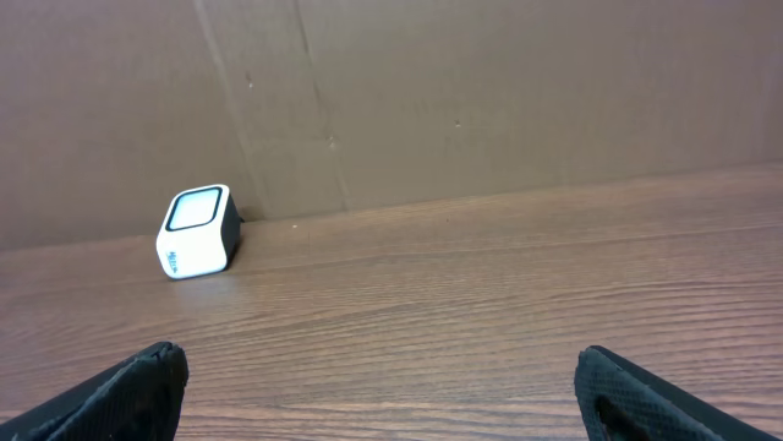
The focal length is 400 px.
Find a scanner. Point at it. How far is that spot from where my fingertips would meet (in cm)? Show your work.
Where the fingertips would meet: pixel (387, 364), depth ≈ 9.5 cm
Scanner: pixel (196, 229), depth ≈ 53.2 cm
Ahead = object depth - fingertip depth = 53.2 - 9.5 = 43.7 cm
Right of the fingertips ≈ -25.8 cm
Down from the fingertips ≈ -2.0 cm
Distance = √(ahead² + right² + down²) = √(43.7² + (-25.8)² + (-2.0)²) = 50.8 cm
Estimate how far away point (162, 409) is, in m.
0.085
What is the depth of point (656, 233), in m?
0.444
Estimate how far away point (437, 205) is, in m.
0.616
